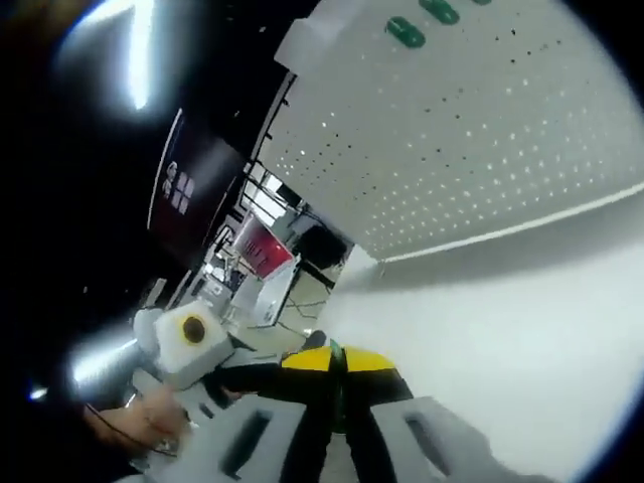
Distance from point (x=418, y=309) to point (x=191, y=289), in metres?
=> 5.955 m
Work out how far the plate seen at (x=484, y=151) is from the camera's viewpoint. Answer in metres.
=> 0.194 m
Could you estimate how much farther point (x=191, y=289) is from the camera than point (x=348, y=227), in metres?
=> 4.199 m
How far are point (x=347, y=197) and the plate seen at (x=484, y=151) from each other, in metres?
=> 0.253 m
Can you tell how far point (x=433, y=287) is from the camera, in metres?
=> 0.342 m
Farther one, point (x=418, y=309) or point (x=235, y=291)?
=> Point (x=235, y=291)
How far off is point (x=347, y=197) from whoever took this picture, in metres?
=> 0.389 m
